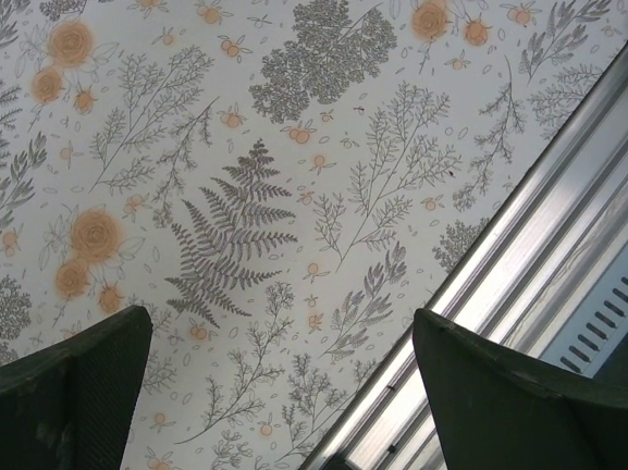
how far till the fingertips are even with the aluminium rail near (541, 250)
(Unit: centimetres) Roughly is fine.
14 centimetres ahead.
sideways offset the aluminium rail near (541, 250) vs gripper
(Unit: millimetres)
About 207 millimetres to the right.
